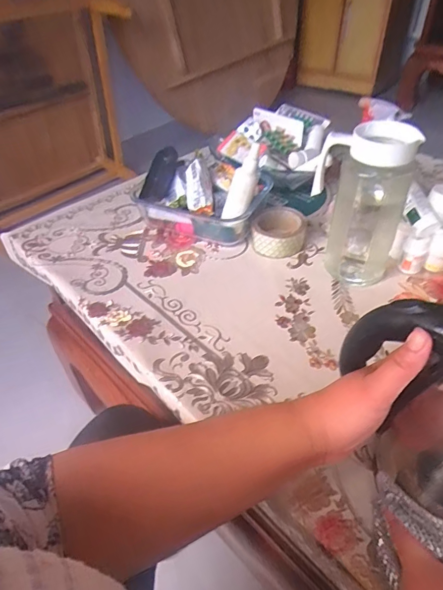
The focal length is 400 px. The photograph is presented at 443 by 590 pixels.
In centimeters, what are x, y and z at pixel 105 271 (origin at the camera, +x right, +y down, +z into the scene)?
(-17.9, -3.6, 61.5)

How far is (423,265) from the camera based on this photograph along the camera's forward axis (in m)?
0.58

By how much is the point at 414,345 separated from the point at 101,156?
69.08 inches

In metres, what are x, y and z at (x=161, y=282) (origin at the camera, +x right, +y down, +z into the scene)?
(-0.089, -0.018, 0.592)

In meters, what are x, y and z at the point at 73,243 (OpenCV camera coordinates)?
(-0.247, -0.086, 0.665)

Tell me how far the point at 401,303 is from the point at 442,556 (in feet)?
0.60

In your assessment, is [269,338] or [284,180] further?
[284,180]

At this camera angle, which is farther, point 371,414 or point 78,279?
point 78,279

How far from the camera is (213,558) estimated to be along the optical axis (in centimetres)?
72.9

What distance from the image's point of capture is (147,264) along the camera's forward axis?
0.63m

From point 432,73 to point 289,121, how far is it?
2191 mm

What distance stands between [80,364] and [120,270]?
0.24 metres

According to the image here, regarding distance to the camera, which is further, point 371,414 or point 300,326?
point 300,326

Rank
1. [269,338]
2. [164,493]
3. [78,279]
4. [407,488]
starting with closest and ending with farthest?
[164,493]
[407,488]
[269,338]
[78,279]

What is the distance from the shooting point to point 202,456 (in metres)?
0.29

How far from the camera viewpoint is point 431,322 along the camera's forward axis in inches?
11.05

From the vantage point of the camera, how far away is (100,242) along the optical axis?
669 millimetres

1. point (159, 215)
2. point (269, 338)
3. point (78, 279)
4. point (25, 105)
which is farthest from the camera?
point (25, 105)

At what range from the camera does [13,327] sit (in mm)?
1456

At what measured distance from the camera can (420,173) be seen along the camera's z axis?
813 mm

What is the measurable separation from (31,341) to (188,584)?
106.0 cm

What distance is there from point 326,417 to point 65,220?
0.60 m

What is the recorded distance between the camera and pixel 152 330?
20.37 inches
